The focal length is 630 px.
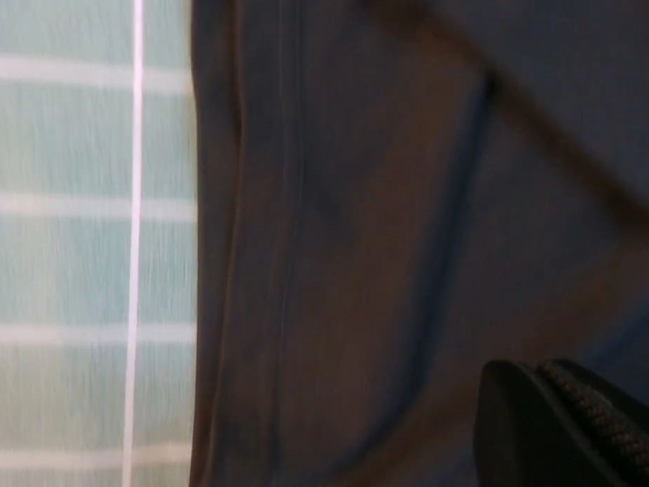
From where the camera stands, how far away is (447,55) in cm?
22.6

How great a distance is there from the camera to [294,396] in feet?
0.733

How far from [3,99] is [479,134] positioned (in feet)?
0.529

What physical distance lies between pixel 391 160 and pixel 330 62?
0.040 meters

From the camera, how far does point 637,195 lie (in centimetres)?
25.2

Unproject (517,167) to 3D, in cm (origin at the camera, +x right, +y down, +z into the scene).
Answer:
(7.1, -2.8, 23.9)

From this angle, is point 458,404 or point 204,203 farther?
point 458,404

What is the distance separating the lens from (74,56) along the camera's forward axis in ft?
0.650

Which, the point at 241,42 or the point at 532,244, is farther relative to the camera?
the point at 532,244

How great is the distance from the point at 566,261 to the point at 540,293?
16 millimetres

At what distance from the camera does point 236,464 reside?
22.1cm

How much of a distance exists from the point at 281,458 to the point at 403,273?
7.9 centimetres

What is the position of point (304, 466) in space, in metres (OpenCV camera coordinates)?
(-0.007, 0.080, 0.225)

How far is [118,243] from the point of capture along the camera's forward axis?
8.13 inches

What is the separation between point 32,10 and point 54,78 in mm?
21

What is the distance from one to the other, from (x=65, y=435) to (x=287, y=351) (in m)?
0.079

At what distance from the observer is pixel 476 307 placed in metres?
0.240

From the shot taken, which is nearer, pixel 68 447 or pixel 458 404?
pixel 68 447

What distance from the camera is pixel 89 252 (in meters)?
0.204

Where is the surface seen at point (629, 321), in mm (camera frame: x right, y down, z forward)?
(119, 31, 255)

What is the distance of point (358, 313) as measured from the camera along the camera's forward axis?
227 mm
